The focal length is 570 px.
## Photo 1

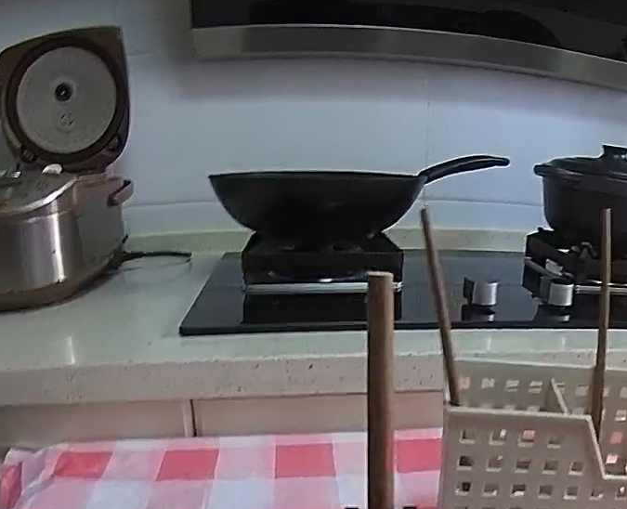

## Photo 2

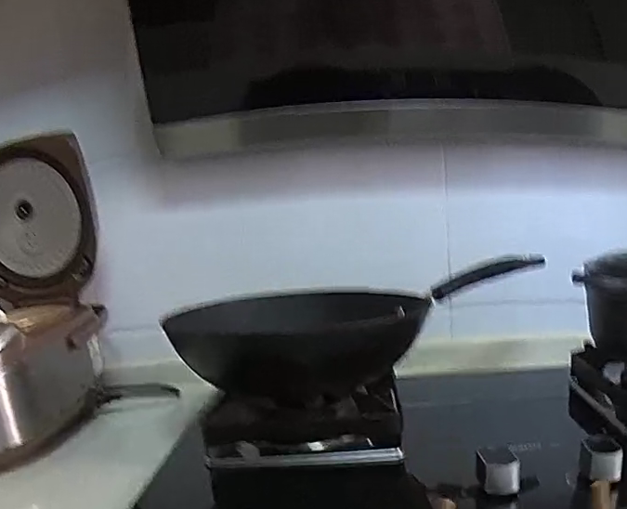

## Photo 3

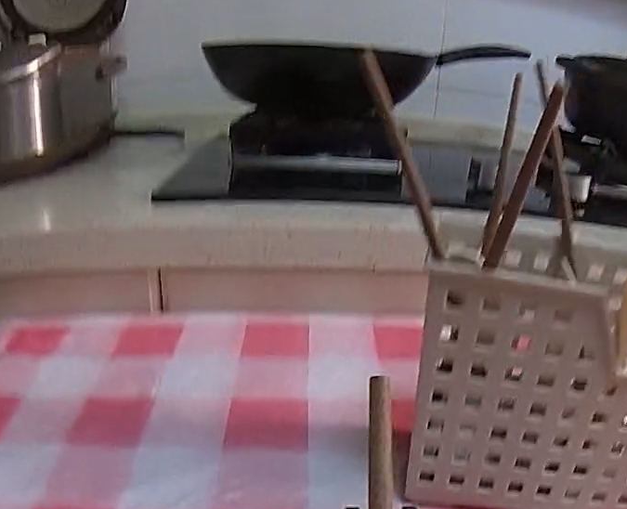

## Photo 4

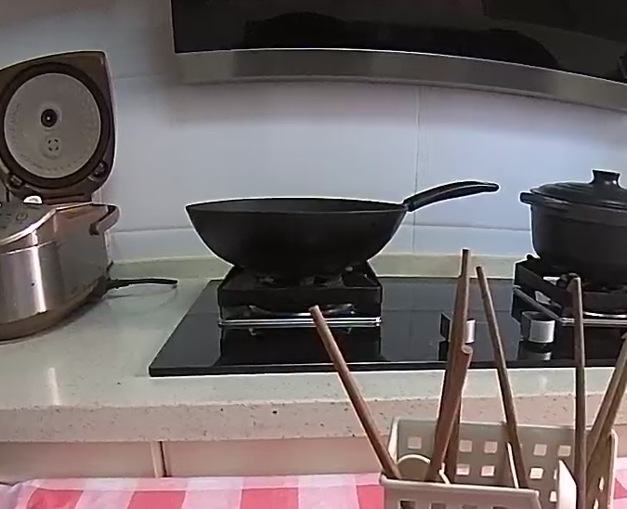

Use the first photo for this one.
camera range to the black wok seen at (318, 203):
73 centimetres
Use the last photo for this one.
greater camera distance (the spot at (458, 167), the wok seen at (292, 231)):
the spot at (458, 167)
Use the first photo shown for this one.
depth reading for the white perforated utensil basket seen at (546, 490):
30 centimetres
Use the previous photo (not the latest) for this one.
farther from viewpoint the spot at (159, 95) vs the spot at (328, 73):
the spot at (159, 95)
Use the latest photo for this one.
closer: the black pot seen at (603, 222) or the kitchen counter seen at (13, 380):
the kitchen counter
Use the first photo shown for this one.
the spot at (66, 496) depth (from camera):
46 centimetres
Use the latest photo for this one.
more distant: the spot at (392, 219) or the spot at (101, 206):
the spot at (101, 206)
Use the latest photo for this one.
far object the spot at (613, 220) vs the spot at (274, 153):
the spot at (274, 153)
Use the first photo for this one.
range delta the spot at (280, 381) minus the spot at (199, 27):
-40 centimetres
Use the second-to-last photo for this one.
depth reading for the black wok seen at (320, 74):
65 centimetres
